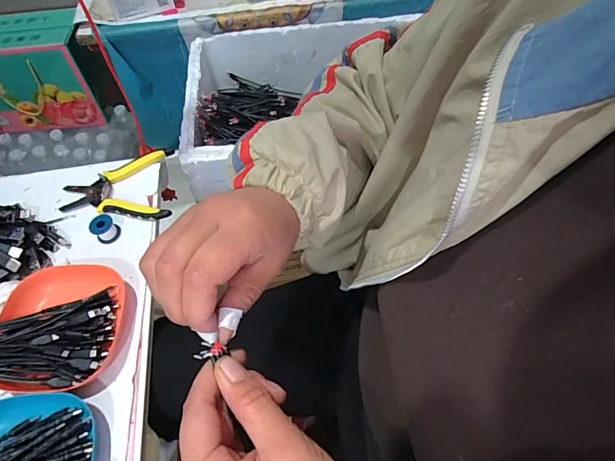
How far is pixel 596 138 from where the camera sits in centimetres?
18.0

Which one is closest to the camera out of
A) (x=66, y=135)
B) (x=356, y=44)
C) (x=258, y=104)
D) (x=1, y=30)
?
(x=356, y=44)

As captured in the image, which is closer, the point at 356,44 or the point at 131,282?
the point at 356,44

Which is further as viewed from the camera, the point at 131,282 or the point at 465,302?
the point at 131,282

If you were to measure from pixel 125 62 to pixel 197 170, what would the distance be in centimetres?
36.7

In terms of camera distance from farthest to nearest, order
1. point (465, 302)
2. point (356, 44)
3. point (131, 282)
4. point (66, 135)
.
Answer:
point (66, 135), point (131, 282), point (356, 44), point (465, 302)

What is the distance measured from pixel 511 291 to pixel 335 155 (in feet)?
0.48

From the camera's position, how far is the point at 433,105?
28.4 centimetres

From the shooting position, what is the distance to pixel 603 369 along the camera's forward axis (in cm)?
17.8

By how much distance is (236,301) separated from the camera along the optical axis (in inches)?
9.19

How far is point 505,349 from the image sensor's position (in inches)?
8.56

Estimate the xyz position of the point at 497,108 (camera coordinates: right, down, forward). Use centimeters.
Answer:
(9.0, -5.9, 19.6)

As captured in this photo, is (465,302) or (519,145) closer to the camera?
(519,145)

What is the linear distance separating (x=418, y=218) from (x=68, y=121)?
1049 millimetres

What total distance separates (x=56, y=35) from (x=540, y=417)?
1057 mm

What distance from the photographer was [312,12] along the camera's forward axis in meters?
0.76

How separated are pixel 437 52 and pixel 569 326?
17.4 cm

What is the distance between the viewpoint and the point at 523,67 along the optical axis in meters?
0.19

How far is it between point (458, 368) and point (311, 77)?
30.24 inches

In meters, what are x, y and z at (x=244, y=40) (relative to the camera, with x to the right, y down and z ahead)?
(-0.130, -0.385, 0.781)

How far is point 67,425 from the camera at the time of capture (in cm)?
36.7

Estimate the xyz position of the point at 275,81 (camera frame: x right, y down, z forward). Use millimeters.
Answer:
(-73, -332, 866)

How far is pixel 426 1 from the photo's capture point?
31.33 inches
